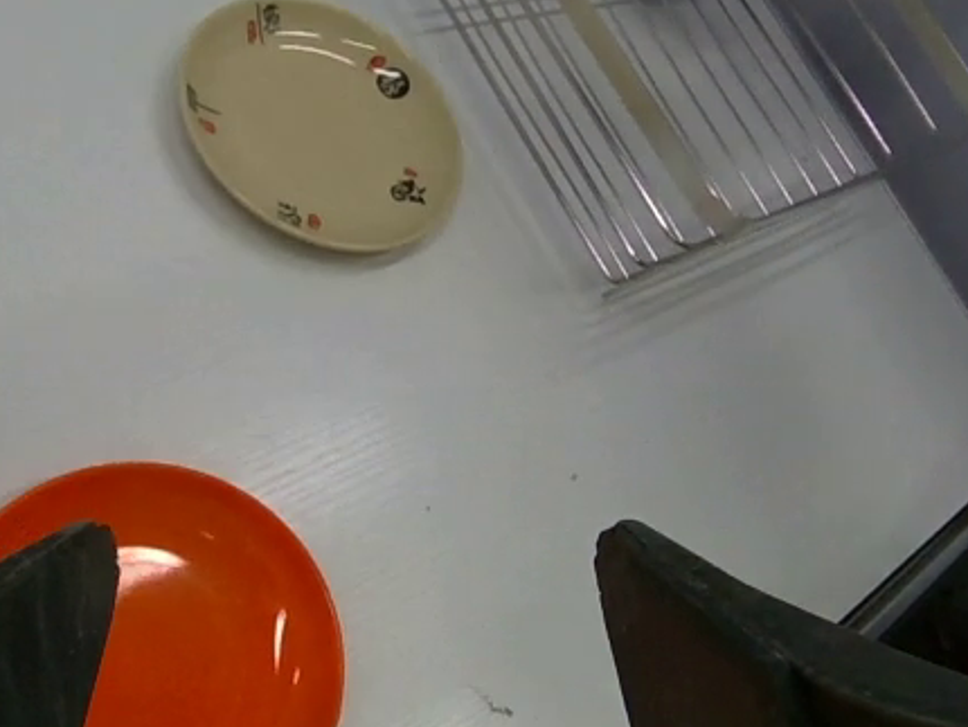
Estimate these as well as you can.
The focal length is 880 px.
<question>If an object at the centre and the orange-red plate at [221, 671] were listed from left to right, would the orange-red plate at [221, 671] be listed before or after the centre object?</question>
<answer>Before.</answer>
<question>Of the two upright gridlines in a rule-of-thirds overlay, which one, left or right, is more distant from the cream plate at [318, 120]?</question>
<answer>Right.</answer>
